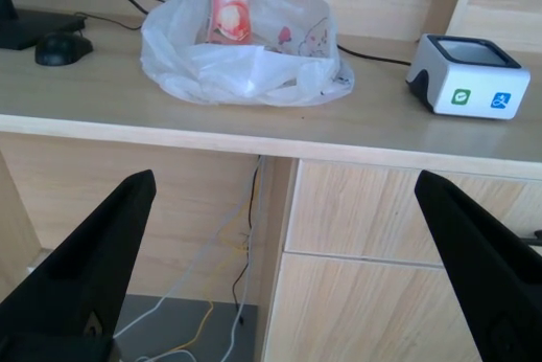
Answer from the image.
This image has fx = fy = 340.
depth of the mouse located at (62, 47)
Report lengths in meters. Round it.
Approximately 0.43 meters.

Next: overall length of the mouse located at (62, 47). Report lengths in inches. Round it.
It's 3 inches long.

